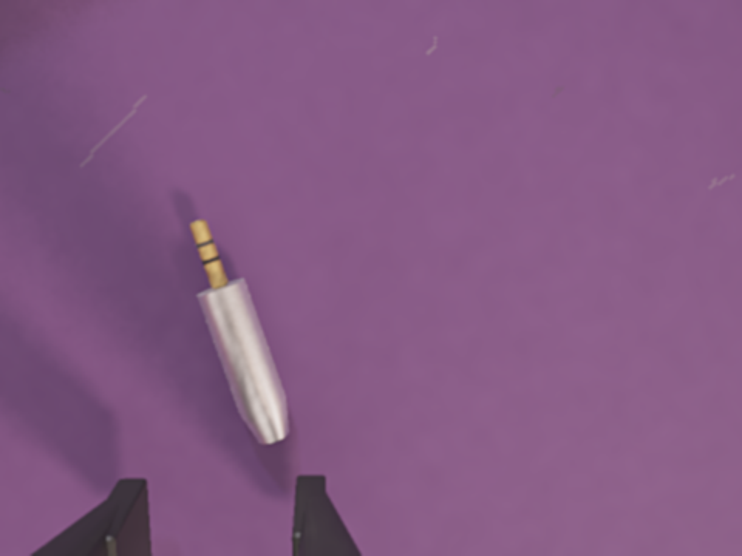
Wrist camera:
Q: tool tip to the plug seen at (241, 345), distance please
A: I'd put it at 3.7 cm.
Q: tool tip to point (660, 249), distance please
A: I'd put it at 10.4 cm.
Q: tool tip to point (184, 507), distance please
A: I'd put it at 1.4 cm.
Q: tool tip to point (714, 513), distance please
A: I'd put it at 10.4 cm.
